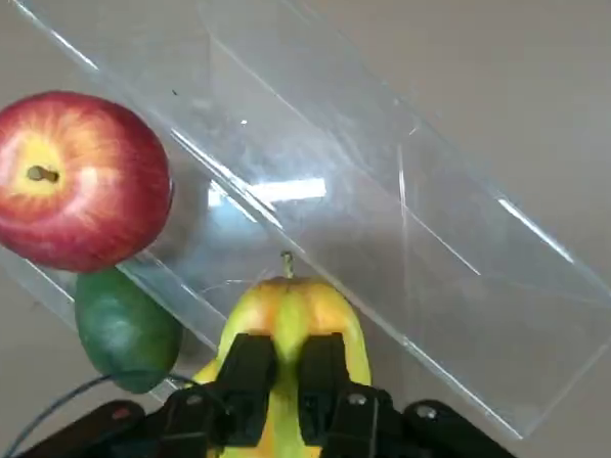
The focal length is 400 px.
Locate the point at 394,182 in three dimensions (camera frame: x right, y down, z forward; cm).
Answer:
(7.1, -3.7, 31.4)

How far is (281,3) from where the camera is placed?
31.0 cm

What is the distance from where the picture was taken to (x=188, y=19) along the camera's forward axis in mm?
311

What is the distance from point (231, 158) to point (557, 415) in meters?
0.338

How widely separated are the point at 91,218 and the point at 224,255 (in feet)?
0.532

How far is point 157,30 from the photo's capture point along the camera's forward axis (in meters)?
0.312

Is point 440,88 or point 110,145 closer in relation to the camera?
point 110,145

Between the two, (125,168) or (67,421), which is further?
(67,421)

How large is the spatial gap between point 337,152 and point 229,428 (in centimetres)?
23.7

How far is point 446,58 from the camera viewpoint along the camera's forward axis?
31.0cm

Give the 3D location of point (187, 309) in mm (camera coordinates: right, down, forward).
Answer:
(-84, 57, 284)

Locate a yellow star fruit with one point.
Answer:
[290, 303]

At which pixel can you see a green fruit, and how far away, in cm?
(127, 327), 23.7 cm

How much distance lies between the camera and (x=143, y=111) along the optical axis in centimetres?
31.4

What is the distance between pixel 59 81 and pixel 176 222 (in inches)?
5.68

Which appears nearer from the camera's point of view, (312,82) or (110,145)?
(110,145)

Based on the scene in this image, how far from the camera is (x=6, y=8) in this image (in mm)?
313

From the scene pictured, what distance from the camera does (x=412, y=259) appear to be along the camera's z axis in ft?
1.036

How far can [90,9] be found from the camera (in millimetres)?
312

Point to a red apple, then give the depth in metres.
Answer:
(73, 179), 0.156 metres
